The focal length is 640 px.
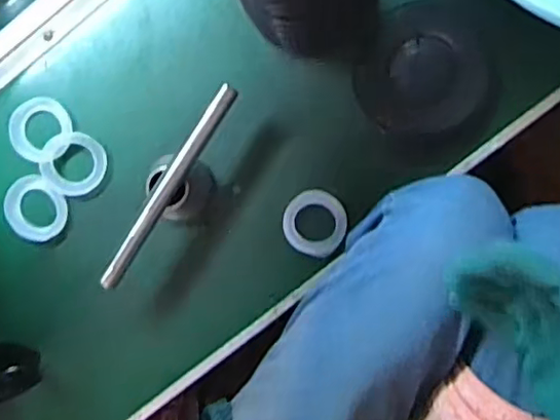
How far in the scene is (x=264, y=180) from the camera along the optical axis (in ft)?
1.994

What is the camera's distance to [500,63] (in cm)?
56.9

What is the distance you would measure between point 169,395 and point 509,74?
1.442 feet

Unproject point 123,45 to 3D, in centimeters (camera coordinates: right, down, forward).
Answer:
(-14.7, -15.5, 60.4)

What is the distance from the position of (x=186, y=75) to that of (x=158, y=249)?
0.167m

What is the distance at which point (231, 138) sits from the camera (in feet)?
1.983

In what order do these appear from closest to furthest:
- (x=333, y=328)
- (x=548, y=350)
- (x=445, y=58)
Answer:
(x=548, y=350), (x=333, y=328), (x=445, y=58)

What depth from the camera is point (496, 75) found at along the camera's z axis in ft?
1.882

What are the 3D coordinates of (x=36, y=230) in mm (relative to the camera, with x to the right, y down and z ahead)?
(-233, 20, 612)

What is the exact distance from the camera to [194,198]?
23.44 inches

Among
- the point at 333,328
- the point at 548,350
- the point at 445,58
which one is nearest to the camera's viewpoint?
the point at 548,350

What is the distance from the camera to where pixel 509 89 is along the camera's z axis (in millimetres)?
580

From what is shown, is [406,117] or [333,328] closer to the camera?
[333,328]

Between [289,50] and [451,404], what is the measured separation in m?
0.335

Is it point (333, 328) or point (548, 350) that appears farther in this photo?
point (333, 328)

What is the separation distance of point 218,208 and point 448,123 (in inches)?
8.95

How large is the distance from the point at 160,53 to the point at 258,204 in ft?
0.557

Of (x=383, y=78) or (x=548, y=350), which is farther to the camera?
(x=383, y=78)

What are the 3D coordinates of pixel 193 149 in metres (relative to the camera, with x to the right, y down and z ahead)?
(-0.073, -0.051, 0.542)

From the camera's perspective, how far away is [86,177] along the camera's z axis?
0.610 metres

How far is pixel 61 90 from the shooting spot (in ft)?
2.005

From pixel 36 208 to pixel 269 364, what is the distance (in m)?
0.272

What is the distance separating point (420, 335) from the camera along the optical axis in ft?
1.568
